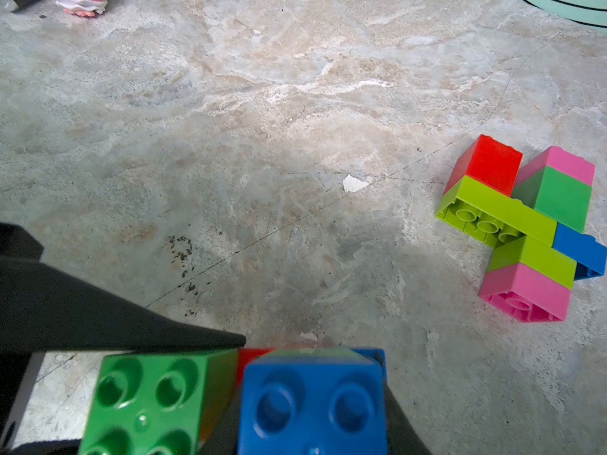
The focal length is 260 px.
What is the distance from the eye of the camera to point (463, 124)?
0.239 m

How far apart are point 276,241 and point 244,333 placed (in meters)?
0.062

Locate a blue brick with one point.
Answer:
(313,393)

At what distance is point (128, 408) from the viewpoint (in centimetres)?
7.7

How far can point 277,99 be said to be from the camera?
238mm

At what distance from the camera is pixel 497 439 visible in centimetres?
15.6

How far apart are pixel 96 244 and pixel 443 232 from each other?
0.258m

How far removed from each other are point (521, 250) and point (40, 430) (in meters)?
0.305

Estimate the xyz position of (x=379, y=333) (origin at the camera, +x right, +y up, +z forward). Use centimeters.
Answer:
(5.1, -6.7, 17.3)

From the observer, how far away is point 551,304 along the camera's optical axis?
15.4 cm

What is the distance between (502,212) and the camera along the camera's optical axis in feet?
0.571

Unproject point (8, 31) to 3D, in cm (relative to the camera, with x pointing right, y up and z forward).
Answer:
(-28.3, 17.5, 24.7)

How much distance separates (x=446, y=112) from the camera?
243mm

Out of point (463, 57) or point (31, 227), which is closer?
point (31, 227)

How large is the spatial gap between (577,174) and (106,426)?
0.299m

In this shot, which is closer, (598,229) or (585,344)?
(585,344)

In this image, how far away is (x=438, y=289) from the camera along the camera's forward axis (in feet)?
0.607

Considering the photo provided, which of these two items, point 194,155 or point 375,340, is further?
point 194,155
